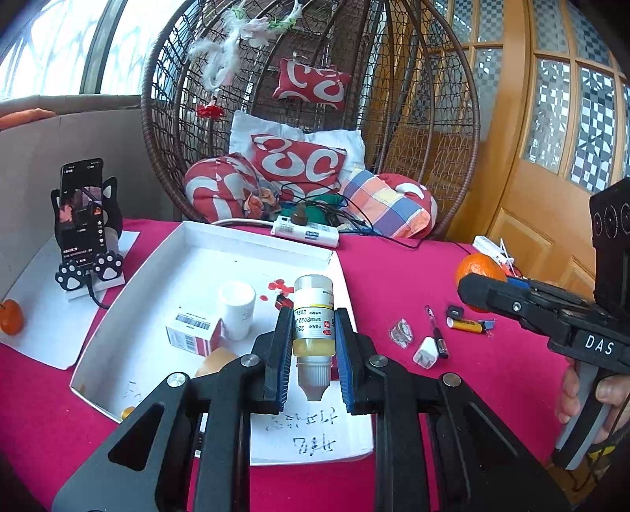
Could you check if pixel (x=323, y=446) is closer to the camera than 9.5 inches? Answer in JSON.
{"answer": true}
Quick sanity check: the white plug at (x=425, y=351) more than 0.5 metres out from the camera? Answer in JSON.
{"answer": false}
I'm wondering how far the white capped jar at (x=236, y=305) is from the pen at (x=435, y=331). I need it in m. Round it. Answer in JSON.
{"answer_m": 0.25}
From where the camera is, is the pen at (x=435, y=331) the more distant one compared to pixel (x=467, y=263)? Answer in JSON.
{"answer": true}
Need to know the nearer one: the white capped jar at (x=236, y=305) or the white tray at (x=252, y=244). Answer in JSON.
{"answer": "white capped jar"}
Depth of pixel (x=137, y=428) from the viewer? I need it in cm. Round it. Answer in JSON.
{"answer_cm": 4}
